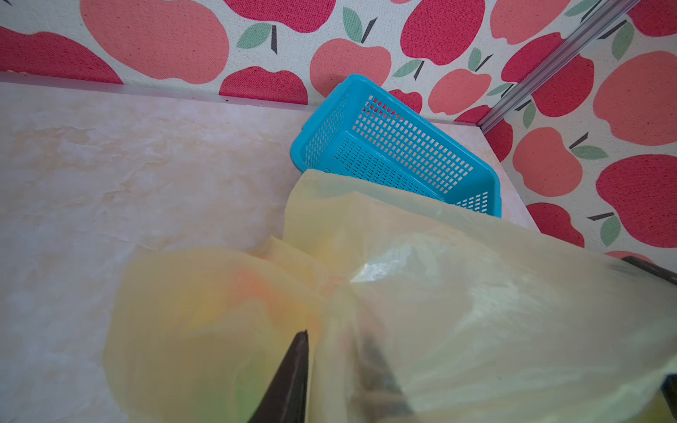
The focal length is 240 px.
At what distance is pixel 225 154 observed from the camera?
15.89 inches

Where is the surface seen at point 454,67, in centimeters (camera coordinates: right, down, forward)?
(29.6, -31.9, 58.0)

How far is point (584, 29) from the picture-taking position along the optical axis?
55.5cm

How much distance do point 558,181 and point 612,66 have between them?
0.253m

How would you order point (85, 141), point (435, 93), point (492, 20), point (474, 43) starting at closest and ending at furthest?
point (85, 141)
point (492, 20)
point (474, 43)
point (435, 93)

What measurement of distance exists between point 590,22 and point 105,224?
100.6cm

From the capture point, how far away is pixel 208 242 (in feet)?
1.096

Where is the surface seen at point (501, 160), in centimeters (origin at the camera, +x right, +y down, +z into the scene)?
(54.4, -14.0, 76.6)

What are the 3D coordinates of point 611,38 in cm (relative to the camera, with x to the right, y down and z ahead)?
(62.7, -35.4, 53.3)

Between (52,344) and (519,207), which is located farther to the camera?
(519,207)

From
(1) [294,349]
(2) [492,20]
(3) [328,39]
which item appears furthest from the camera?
(2) [492,20]

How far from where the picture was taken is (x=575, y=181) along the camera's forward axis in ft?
1.983

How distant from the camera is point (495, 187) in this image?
45.1 cm

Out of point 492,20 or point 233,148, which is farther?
point 492,20

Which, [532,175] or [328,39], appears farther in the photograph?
[532,175]

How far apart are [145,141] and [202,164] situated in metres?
0.086

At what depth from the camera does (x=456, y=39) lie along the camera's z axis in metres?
0.518

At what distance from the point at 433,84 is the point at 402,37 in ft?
0.569

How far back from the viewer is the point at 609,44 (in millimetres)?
537

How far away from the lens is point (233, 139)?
1.384 feet

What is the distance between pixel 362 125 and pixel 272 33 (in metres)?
0.225

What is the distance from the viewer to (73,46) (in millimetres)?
355

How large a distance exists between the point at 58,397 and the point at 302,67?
1.776ft
